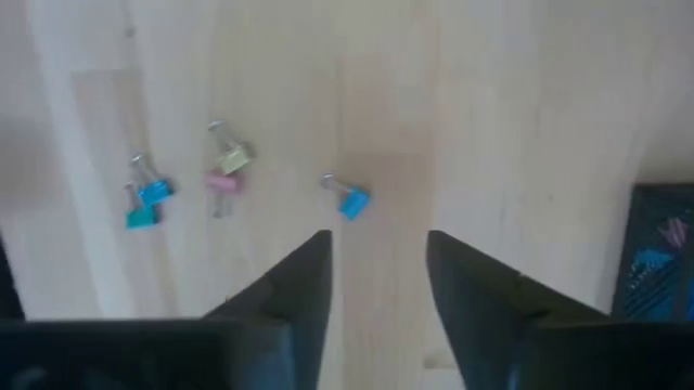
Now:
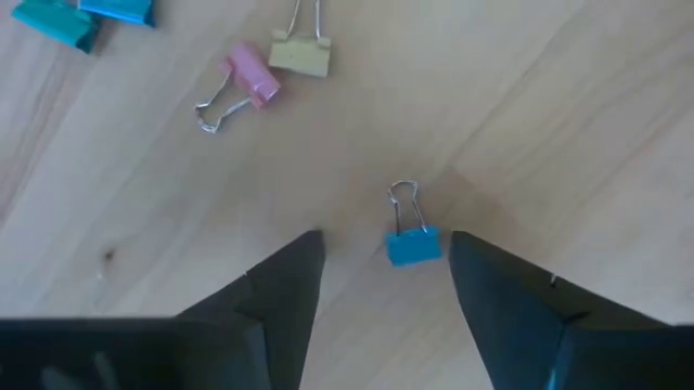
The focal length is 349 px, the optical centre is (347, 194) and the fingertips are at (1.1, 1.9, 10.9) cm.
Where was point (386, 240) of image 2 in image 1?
[340, 209]
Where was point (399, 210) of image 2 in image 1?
[335, 193]
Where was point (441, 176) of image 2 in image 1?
[339, 162]
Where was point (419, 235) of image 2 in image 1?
[351, 196]
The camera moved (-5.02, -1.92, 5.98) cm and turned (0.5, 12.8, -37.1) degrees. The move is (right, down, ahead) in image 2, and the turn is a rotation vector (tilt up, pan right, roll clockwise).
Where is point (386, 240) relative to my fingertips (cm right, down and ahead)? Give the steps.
In image 1: (340, 209)
Lens distortion: small
Corrected for the turn = (340, 209) rotated by (-0.5, -12.8, 37.1) degrees = (257, 180)
Parallax in x = 257 - 386 = -129 px
Pixels from centre = 257 - 347 = -90 px
Depth = (focal length × move right - pixels from centre × move ahead) / parallax = (349 × (-5.02) - (-90) × 5.98) / (-129) = (-1751.98 - (-538.2)) / (-129) = -1213.78 / (-129) = 9.4 cm
Right of the camera = (x - centre x) × depth / focal length = (386 - 347) × 9.4 / 349 = 1.1 cm
Down from the camera = (y - centre y) × depth / focal length = (240 - 194) × 9.4 / 349 = 1.2 cm
From the fingertips = (right, down, depth) - fingertips = (1.1, 1.2, 9.4) - (1.1, 1.9, 10.9) = (0.0, -0.7, -1.5) cm
Would the fingertips close on that exact spot? maybe
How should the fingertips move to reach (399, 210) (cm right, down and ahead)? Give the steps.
In image 1: (335, 193)
Lens distortion: small
Corrected for the turn = (335, 193) rotated by (-0.5, -12.8, 37.1) degrees = (263, 164)
Parallax in x = 263 - 399 = -136 px
Pixels from centre = 263 - 347 = -84 px
Depth = (focal length × move right - pixels from centre × move ahead) / parallax = (349 × (-5.02) - (-84) × 5.98) / (-136) = (-1751.98 - (-502.32)) / (-136) = -1249.66 / (-136) = 9.2 cm
Right of the camera = (x - centre x) × depth / focal length = (399 - 347) × 9.2 / 349 = 1.4 cm
Down from the camera = (y - centre y) × depth / focal length = (210 - 194) × 9.2 / 349 = 0.4 cm
From the fingertips = (right, down, depth) - fingertips = (1.4, 0.4, 9.2) - (1.1, 1.9, 10.9) = (0.3, -1.5, -1.7) cm
Would the fingertips close on that exact spot? no
